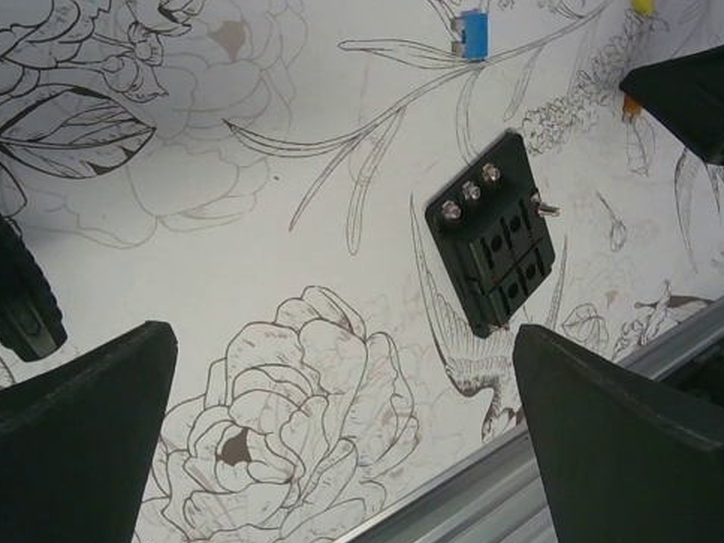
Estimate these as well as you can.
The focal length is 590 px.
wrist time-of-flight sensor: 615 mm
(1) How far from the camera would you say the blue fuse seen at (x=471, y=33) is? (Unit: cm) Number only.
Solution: 25.9
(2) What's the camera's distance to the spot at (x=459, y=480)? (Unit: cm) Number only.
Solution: 33.5
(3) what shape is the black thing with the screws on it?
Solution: it's roughly rectangular with rounded corners.
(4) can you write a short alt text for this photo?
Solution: a robot's wrist view of a black block with metal screws and a few small colourful pieces on a flower-patterned surface.
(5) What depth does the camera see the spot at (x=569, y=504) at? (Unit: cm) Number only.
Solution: 11.5
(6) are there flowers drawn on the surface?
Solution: yes, there are
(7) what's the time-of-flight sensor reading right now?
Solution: 615 mm
